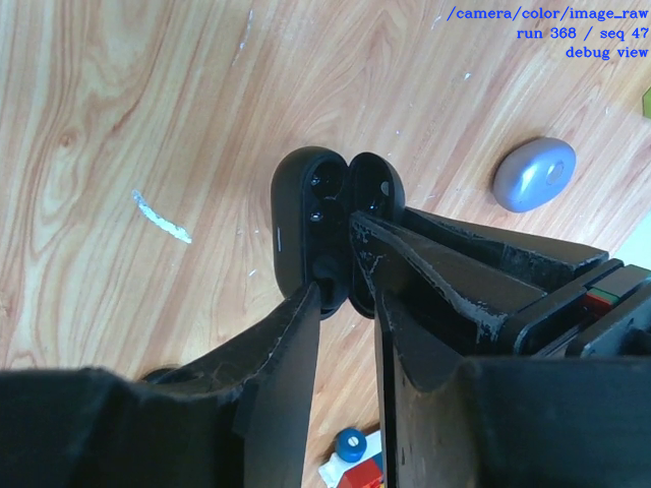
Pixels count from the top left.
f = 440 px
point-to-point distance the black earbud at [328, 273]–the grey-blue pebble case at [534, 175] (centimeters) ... 17.2
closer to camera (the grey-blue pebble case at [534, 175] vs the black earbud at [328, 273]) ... black earbud
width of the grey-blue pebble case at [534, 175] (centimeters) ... 6.0
